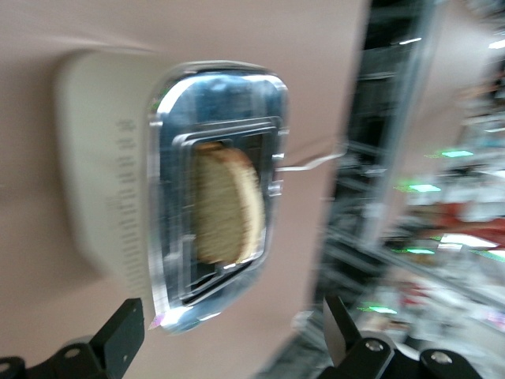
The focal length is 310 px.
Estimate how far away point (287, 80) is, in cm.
56.0
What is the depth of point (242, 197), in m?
0.235
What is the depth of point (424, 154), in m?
1.650
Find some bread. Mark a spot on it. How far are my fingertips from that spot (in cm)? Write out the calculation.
Where the fingertips would meet: pixel (234, 302), depth ≈ 16.4 cm
Bread: pixel (228, 203), depth ≈ 24.0 cm
Ahead = object depth − fingertip depth = 24.0 − 16.4 = 7.6 cm
Right of the fingertips ≈ -1.0 cm
Down from the fingertips ≈ -5.0 cm
Straight-line distance = √(ahead² + right² + down²) = √(7.6² + (-1.0)² + (-5.0)²) = 9.2 cm
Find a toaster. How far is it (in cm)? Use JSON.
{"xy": [102, 181], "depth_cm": 25.9}
